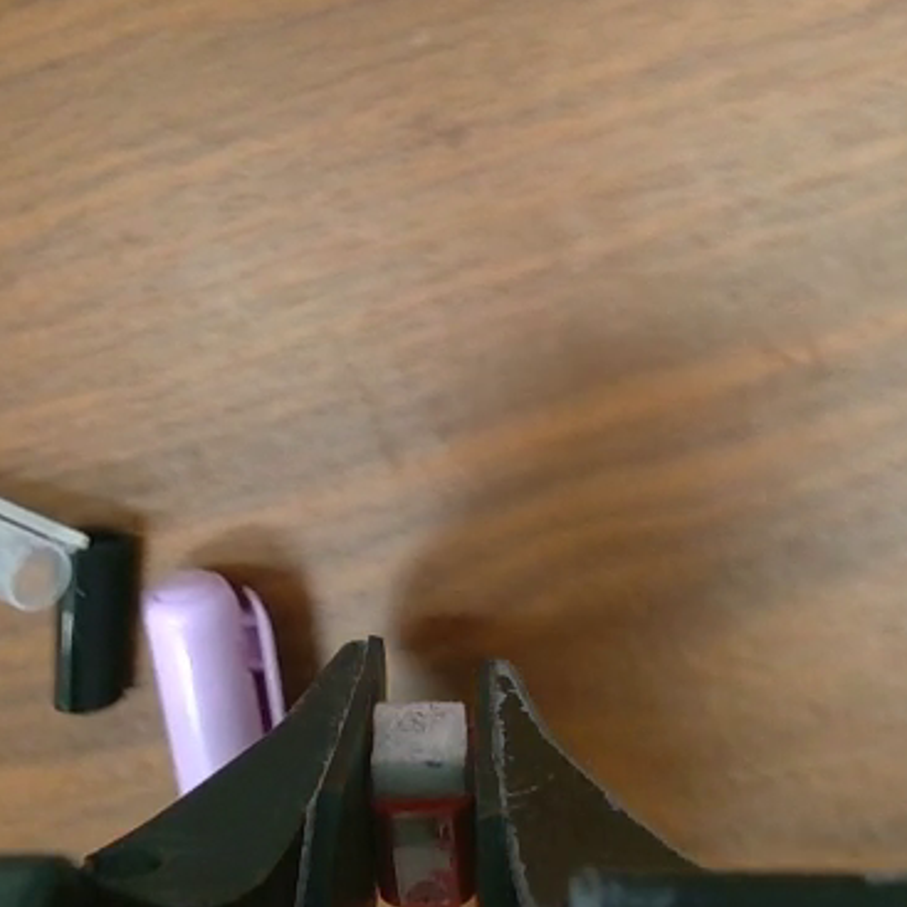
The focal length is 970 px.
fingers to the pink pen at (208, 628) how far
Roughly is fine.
roughly 0.03 metres
